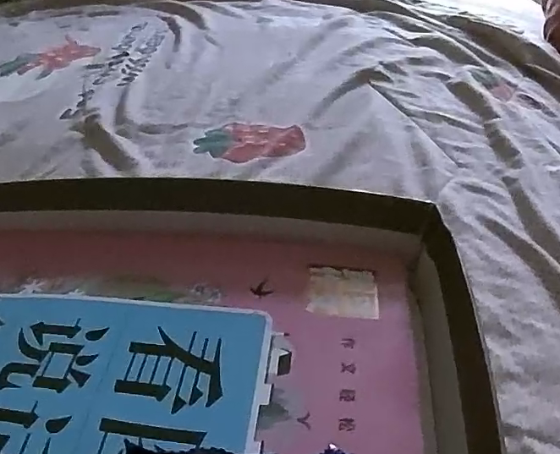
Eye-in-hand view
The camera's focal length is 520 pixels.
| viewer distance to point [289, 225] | 0.248 meters |
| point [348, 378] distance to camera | 0.182 meters |
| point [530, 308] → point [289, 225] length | 0.121 meters |
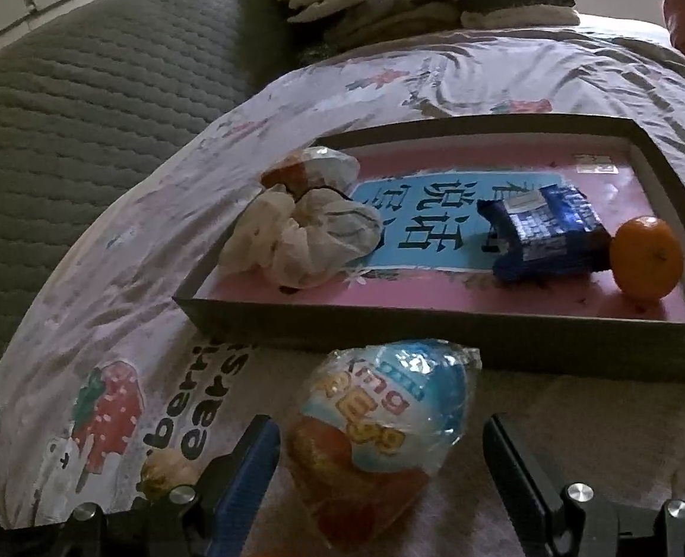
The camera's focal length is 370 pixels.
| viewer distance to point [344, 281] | 0.213 meters |
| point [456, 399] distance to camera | 0.105 meters |
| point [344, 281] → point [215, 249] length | 0.105 meters |
